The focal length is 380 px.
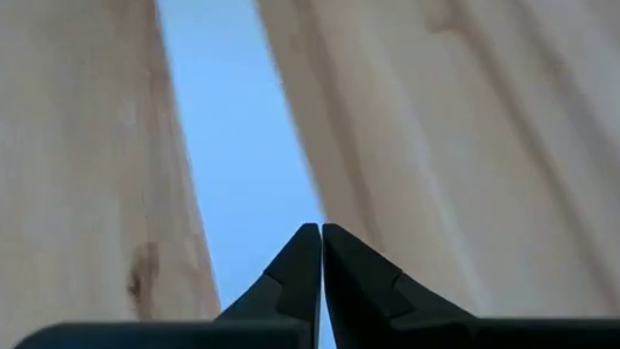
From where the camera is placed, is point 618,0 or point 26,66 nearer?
point 26,66

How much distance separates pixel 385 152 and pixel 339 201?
4.5 cm

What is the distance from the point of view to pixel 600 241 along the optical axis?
235mm

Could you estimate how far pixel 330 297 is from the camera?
91 mm

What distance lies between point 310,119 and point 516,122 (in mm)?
137

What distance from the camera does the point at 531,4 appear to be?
1.016ft

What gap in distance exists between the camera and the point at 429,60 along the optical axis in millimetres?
276

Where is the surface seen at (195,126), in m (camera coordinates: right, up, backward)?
(-0.071, 0.030, -0.233)

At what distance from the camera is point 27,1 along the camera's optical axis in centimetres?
25.4

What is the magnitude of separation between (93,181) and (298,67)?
0.148 m

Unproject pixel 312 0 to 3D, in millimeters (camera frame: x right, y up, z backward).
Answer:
(2, 128, -286)

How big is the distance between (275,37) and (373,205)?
0.136 metres

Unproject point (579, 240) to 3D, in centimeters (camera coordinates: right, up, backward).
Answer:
(15.9, -3.9, -23.3)

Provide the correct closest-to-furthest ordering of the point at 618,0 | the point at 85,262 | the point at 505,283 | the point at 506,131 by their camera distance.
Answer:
the point at 85,262 → the point at 505,283 → the point at 506,131 → the point at 618,0

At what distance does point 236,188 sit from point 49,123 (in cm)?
12.1

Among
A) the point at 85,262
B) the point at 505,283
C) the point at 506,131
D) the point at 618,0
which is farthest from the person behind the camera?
the point at 618,0

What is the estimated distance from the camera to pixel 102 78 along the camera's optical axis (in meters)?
0.238

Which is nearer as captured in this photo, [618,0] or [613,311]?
[613,311]

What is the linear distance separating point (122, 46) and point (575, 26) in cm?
33.3

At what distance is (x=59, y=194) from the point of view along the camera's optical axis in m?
0.205

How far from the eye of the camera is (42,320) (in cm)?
17.9

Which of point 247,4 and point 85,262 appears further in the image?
point 247,4

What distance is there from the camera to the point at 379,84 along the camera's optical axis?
26.3 cm
